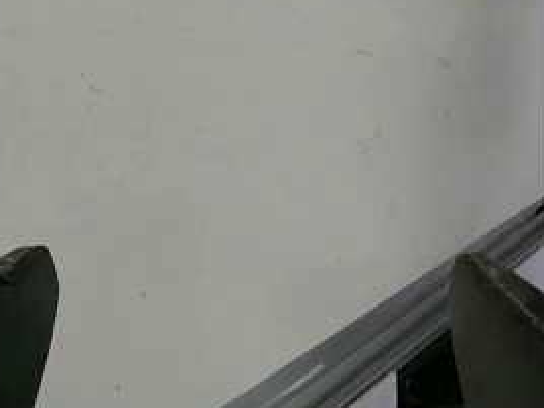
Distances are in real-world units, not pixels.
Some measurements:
pixel (39, 90) to pixel (122, 49) dist = 43 mm
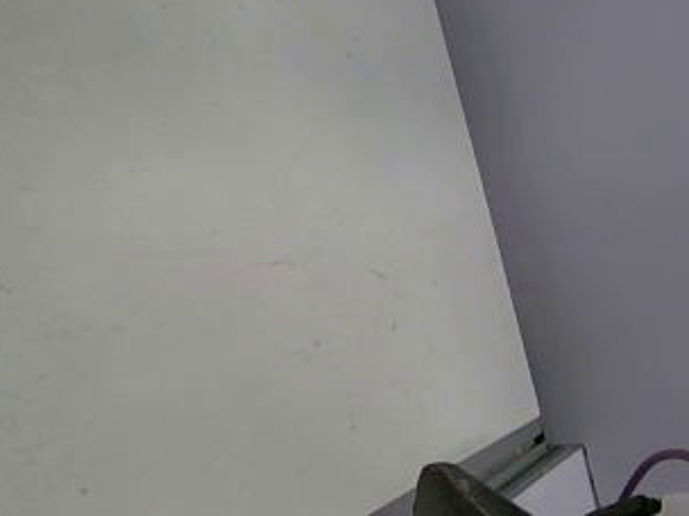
pixel (39, 381) to pixel (590, 80) dist = 624 mm
